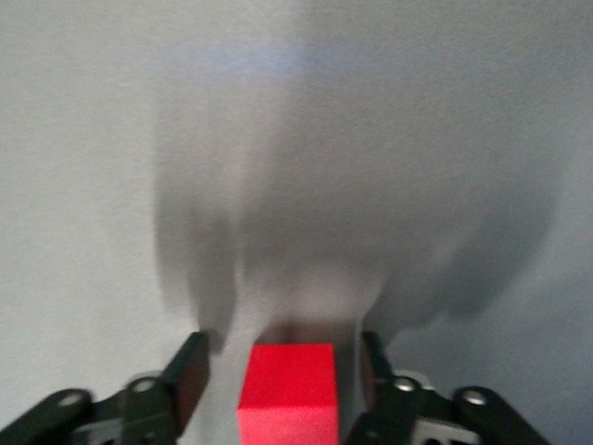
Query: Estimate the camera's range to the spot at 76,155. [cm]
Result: 13.0 cm
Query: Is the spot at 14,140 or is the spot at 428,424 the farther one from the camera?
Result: the spot at 14,140
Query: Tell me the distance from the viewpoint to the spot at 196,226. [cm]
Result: 13.7 cm
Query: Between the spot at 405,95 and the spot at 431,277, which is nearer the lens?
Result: the spot at 405,95
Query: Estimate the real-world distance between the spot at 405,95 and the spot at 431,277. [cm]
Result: 6.8 cm
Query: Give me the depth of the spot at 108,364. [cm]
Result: 15.8 cm
